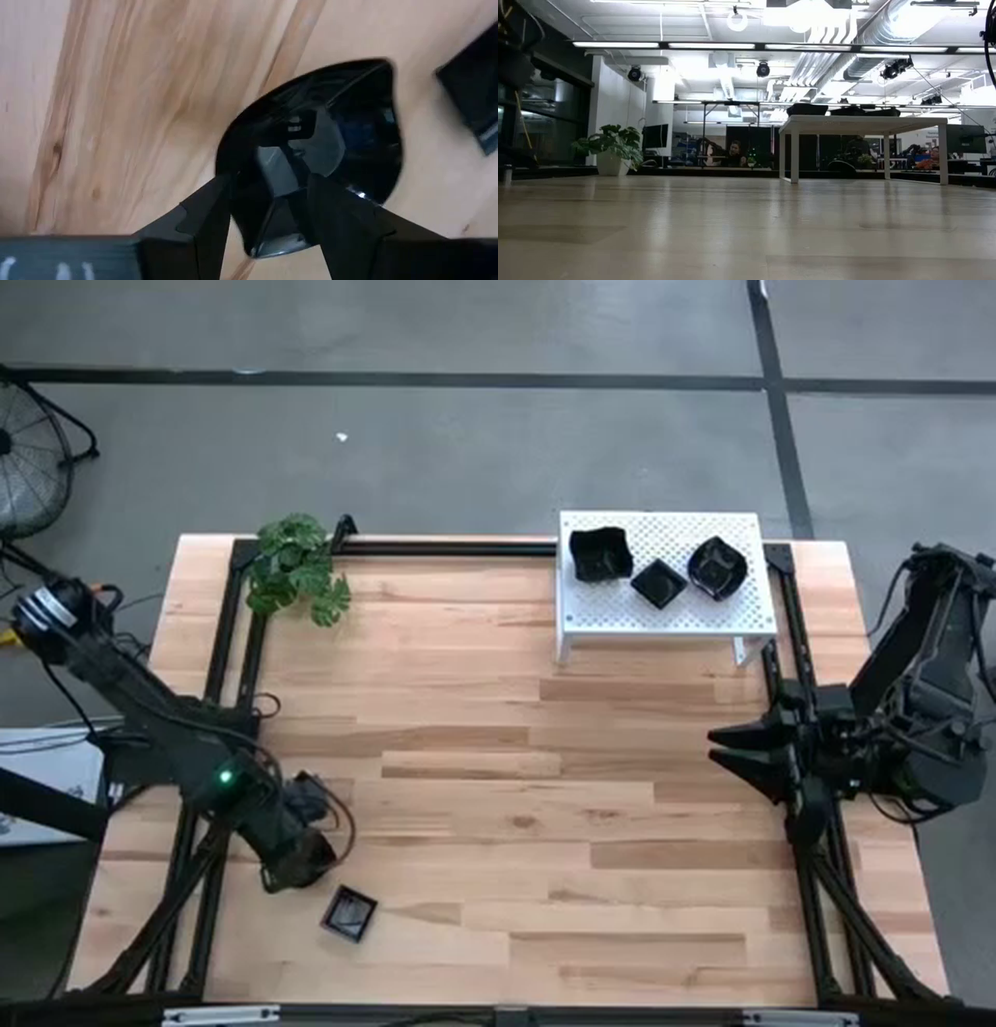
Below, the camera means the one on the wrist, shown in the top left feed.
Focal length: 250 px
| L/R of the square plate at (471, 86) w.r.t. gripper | right |
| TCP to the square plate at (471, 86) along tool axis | 0.038 meters |
